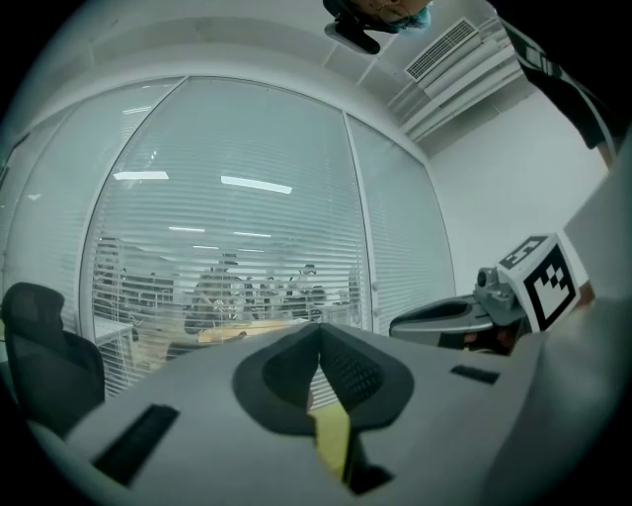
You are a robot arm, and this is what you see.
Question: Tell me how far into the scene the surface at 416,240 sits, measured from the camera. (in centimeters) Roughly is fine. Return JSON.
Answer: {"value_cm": 80}

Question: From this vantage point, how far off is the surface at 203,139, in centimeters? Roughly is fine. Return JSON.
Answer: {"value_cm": 40}

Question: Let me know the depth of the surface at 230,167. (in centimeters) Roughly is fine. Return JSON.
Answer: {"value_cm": 44}

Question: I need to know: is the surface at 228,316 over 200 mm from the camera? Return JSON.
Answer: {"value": true}

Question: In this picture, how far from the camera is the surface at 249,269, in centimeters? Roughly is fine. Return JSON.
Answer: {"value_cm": 41}

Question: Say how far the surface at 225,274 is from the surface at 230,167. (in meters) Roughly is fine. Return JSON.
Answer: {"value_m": 0.36}

